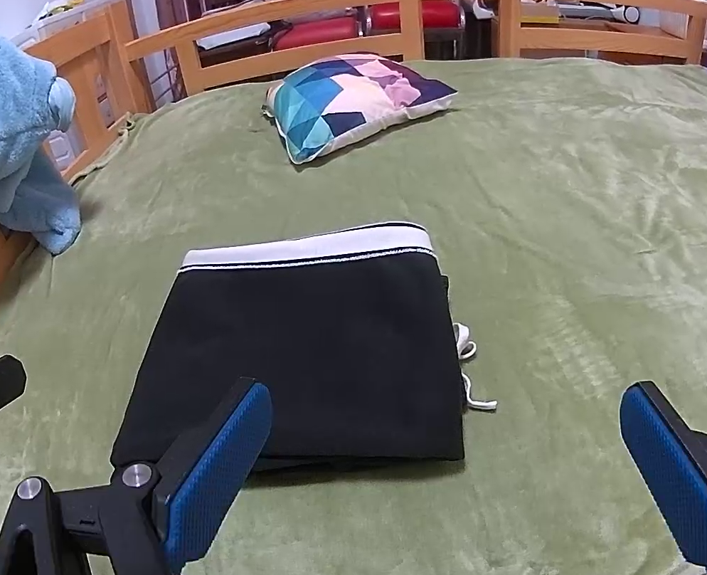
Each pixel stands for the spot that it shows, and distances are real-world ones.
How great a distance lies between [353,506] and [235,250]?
0.318 m

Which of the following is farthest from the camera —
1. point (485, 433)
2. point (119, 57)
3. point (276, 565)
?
point (119, 57)

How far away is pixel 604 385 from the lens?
363 millimetres

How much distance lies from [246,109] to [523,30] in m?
0.791

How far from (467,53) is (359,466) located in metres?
1.923

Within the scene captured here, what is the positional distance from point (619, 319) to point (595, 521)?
0.229 m

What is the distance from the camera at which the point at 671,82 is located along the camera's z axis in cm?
90.0

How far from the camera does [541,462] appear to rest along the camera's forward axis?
328 mm

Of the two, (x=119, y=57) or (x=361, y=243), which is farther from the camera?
(x=119, y=57)

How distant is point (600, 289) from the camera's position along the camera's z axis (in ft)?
1.473

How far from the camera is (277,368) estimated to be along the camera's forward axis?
0.404 metres

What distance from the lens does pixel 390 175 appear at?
2.321ft

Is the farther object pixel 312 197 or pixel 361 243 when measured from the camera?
pixel 312 197

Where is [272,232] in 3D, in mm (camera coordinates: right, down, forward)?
(-122, -79, 641)

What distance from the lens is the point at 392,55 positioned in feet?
3.584

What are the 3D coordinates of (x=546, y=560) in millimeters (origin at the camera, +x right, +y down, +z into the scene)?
(136, 216, 268)

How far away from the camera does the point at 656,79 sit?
920 millimetres

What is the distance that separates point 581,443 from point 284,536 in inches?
10.54

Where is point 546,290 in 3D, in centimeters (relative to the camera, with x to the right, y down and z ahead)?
(21.9, 0.5, 46.7)

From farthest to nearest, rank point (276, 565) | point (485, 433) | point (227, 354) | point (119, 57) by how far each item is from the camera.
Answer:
point (119, 57) > point (227, 354) > point (485, 433) > point (276, 565)

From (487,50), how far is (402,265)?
184.2 centimetres

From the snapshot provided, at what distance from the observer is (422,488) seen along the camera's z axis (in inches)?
13.22

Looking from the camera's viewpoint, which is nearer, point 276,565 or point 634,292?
point 276,565
